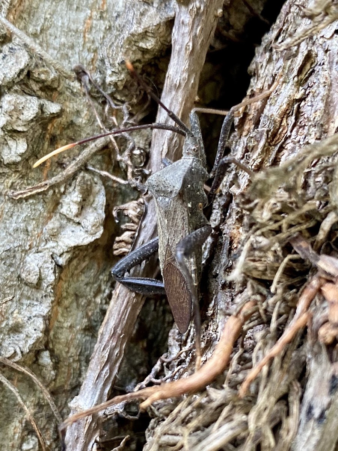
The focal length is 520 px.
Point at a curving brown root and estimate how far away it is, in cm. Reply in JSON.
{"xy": [187, 382], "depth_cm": 5.6}
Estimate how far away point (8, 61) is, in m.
0.075
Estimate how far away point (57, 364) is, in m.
0.076
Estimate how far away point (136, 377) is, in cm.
8.0
